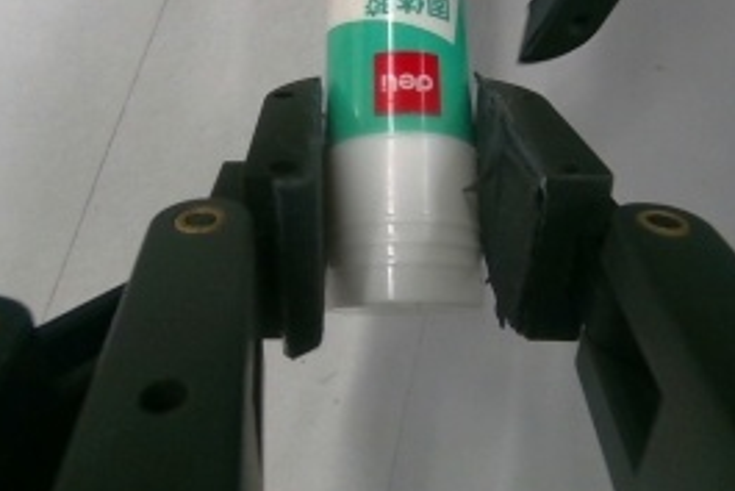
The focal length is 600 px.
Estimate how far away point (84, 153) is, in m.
0.163
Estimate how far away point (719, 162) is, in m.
0.151
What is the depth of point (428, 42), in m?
0.086
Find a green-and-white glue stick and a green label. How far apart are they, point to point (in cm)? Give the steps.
Green-and-white glue stick: at (403, 242), depth ≈ 7.7 cm
Green label: at (395, 70), depth ≈ 8.3 cm
Gap across the image ≈ 2.3 cm
Depth gap = 8.3 - 7.7 = 0.6 cm
Straight-line distance = sqrt(gap across the image^2 + depth gap^2) = sqrt(2.3^2 + 0.6^2) = 2.4 cm
